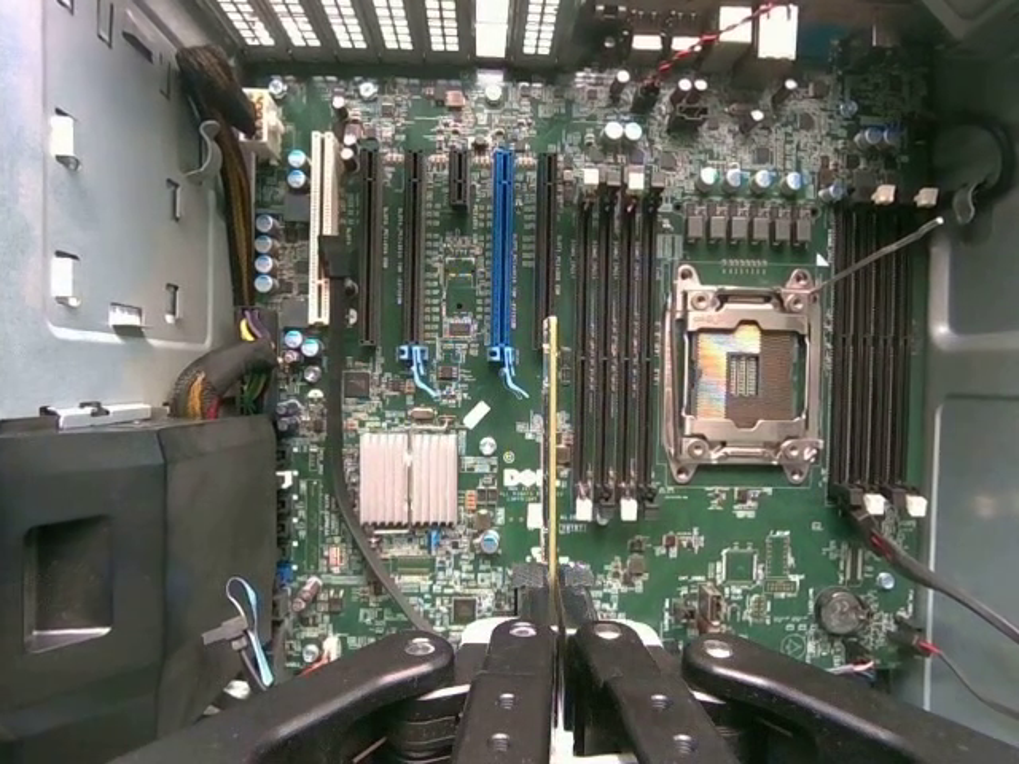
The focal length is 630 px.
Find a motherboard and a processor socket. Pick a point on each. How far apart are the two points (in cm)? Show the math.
Motherboard: at (671, 218), depth ≈ 29.7 cm
Processor socket: at (741, 365), depth ≈ 29.7 cm
Difference in the image plane ≈ 7.7 cm
Depth difference = 29.7 - 29.7 = 0.0 cm
Total distance = √(difference in the image plane² + depth difference²) = √(7.7² + 0.0²) = 7.7 cm
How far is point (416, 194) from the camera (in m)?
0.29
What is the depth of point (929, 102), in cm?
30.1
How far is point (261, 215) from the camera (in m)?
0.28
